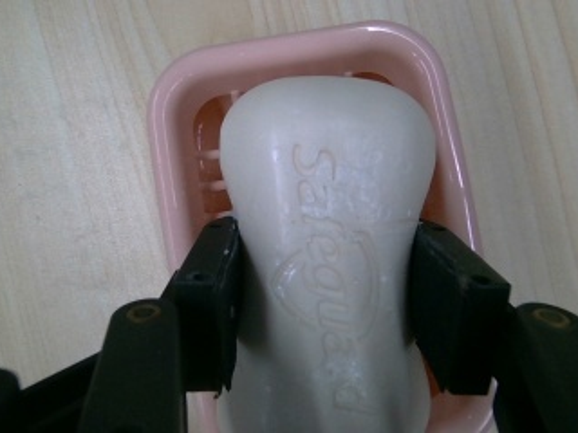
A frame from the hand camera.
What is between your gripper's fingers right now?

A white bar of soap is between my gripper's fingers.

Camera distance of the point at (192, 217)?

0.106 m

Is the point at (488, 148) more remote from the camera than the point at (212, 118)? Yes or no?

Yes

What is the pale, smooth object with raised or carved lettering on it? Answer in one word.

Soap

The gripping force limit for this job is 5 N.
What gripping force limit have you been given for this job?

My gripping force limit for this job is 5 N.

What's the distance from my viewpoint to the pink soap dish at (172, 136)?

0.106 m

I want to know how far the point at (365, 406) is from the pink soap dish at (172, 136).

0.080 m

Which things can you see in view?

I can see a white bar of soap, a pink soap dish, a light wooden surface and the black gripper fingers.

